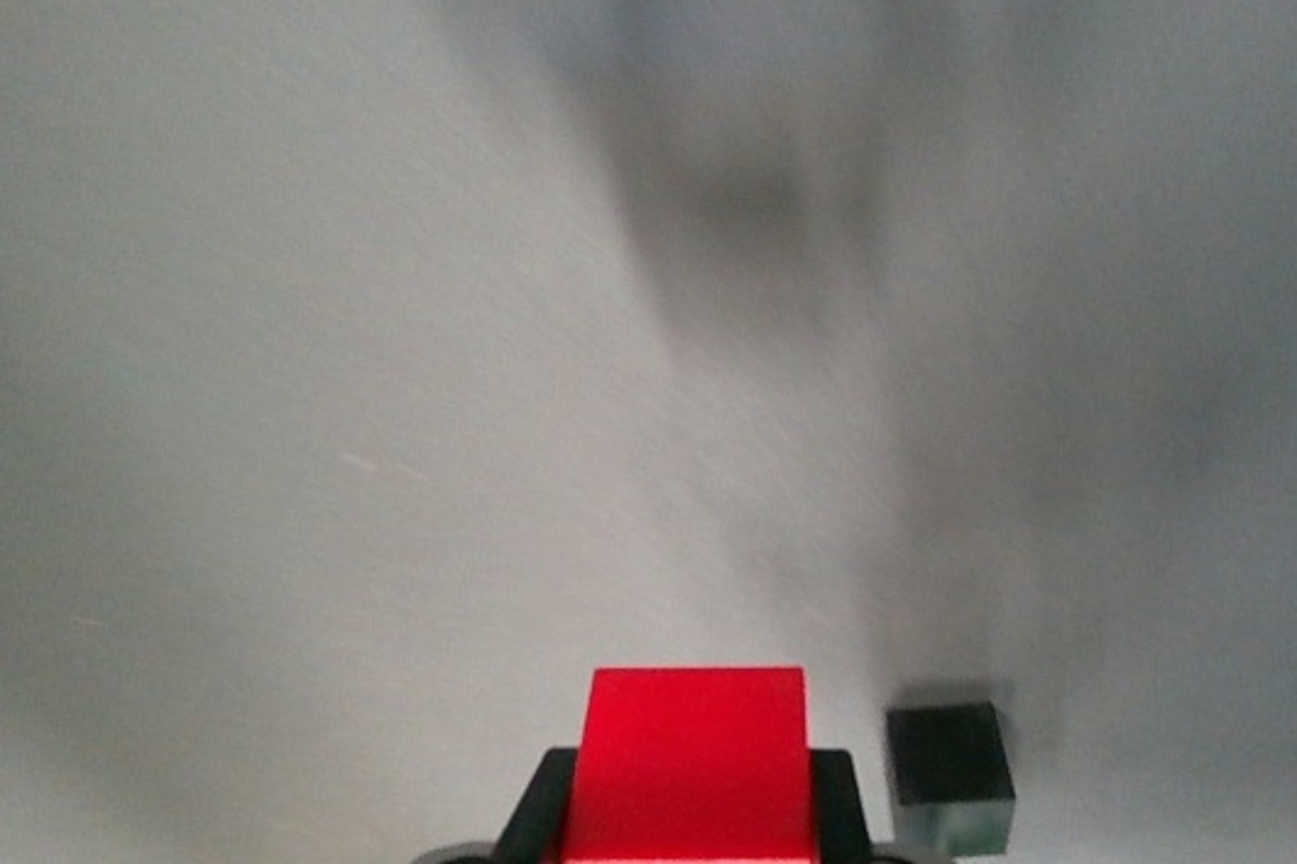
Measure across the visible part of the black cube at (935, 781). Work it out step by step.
Physical size ≈ 3.5 cm
Opposite edges: (893, 786), (1008, 775)
Size in the image = sqrt((1008 - 893)^2 + (786 - 775)^2) = 116 px
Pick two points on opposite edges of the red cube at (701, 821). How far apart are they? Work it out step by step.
Physical size ≈ 3.6 cm
Opposite edges: (566, 821), (816, 821)
Size in the image = 816 - 566 = 250 px
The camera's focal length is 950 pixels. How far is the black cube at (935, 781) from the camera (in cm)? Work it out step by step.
Distance = focal length * physical size / size in the image = 950 * 3.5 / 116 = 28.7 cm
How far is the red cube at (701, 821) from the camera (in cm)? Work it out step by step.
Distance = focal length * physical size / size in the image = 950 * 3.6 / 250 = 13.7 cm
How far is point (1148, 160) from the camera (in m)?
0.186
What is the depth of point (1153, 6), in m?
0.168
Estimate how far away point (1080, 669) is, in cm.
28.6
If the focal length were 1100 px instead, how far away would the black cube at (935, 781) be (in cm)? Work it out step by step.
Distance = focal length * physical size / size in the image = 1100 * 3.5 / 116 = 33.2 cm
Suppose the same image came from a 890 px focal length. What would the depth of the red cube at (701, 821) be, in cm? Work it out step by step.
Distance = focal length * physical size / size in the image = 890 * 3.6 / 250 = 12.8 cm
